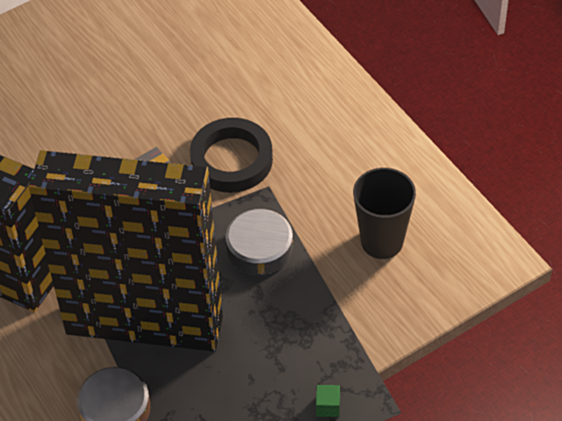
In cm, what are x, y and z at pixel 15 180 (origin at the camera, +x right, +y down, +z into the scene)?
(-31.0, -3.5, 184.0)

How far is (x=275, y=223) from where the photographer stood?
2014mm

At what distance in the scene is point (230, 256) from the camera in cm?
200.8

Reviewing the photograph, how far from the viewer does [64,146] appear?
2.143 metres

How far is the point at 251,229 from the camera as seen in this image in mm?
2009

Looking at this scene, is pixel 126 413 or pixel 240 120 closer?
pixel 126 413

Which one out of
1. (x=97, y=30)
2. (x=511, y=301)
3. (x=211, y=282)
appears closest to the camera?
(x=211, y=282)

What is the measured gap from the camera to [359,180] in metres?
1.963

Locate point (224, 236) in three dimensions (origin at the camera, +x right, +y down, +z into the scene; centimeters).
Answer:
(-7.4, 3.4, 204.7)

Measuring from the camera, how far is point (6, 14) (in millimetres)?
2294

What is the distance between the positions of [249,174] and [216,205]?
61mm

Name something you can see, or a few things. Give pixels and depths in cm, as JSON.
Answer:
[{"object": "box", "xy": [130, 248], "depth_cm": 178.6}]

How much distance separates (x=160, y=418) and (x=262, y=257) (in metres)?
0.245

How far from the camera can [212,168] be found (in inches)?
82.04

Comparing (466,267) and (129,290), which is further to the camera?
(466,267)

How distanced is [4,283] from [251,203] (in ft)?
1.119

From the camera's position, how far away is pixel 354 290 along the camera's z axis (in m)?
1.992
